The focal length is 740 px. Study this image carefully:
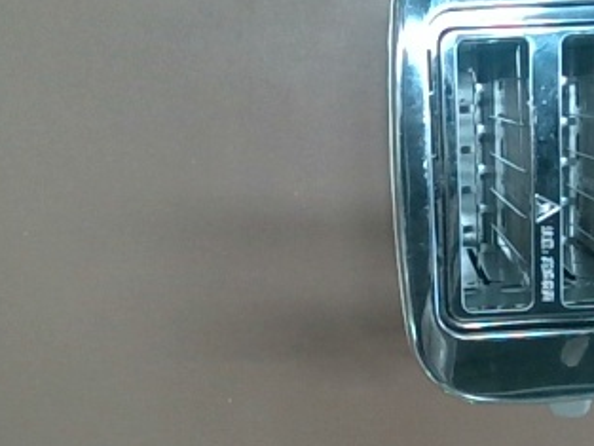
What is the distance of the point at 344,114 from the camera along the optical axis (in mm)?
547

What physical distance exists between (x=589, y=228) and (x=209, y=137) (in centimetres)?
28.7

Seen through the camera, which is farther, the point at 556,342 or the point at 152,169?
the point at 152,169

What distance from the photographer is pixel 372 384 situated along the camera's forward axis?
583mm

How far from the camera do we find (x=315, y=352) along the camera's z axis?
1.913 feet

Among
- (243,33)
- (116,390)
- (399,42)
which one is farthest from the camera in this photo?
(116,390)

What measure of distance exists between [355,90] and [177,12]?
14.1cm

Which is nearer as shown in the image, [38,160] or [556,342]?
[556,342]

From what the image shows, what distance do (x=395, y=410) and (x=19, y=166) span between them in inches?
13.60

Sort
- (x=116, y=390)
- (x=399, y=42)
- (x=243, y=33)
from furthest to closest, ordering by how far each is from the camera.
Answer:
(x=116, y=390)
(x=243, y=33)
(x=399, y=42)

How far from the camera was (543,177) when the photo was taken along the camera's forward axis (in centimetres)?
36.4

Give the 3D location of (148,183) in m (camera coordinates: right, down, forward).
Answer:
(-0.110, -0.030, 0.572)

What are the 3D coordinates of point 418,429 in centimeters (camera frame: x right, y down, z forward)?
(9.8, 16.7, 58.6)

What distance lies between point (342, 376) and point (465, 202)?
0.256m

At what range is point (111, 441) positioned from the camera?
24.20 inches

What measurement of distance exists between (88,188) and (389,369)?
270 mm

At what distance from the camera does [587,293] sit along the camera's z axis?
37.8 centimetres

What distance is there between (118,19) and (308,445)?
359 mm

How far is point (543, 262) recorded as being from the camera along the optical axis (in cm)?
36.9

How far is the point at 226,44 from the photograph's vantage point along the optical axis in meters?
0.547

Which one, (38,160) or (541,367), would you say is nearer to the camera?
(541,367)

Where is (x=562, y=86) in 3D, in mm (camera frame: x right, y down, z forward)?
(136, -70, 362)

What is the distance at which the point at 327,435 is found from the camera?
0.595 meters
